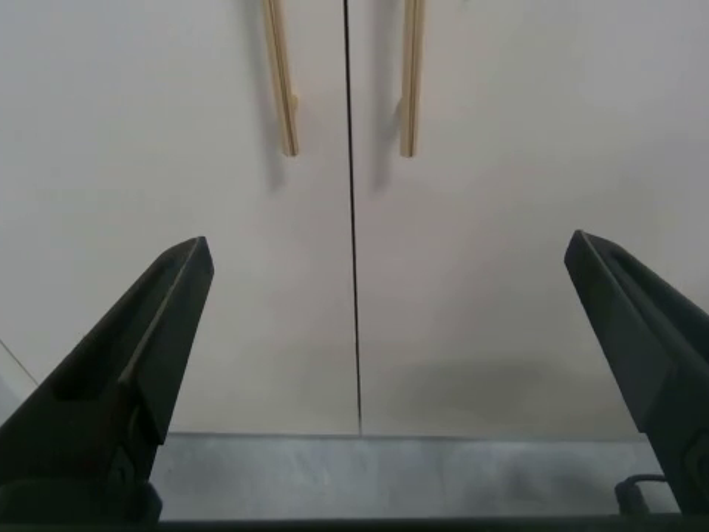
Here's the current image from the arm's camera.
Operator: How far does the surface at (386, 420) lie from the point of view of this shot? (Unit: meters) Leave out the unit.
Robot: 0.600
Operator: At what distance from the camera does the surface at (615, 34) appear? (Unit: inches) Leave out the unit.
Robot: 10.7
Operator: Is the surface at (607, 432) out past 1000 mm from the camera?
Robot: No.
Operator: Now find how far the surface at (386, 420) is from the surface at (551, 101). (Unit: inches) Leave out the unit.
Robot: 17.0
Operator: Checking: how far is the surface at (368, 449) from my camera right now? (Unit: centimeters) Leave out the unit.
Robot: 76.7
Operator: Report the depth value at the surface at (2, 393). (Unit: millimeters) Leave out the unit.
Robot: 555
